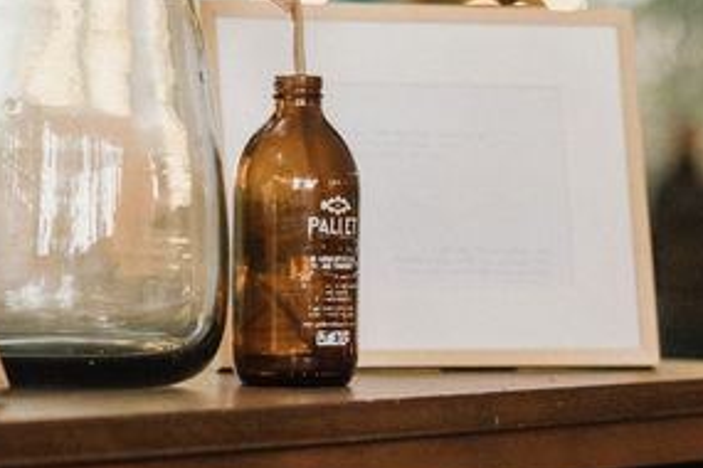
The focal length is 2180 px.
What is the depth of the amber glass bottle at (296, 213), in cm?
134.3
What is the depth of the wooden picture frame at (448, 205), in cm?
155.7
